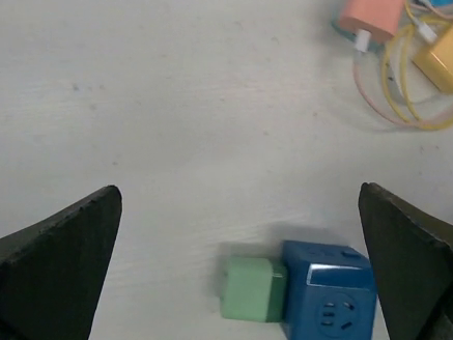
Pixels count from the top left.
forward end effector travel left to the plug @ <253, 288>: 23 millimeters.
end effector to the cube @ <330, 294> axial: 14 millimeters.
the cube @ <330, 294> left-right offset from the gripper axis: Right 53 millimeters.
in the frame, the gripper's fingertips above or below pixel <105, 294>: Above.
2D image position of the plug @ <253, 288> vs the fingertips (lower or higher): Lower.
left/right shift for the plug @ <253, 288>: Right 1 millimeter.
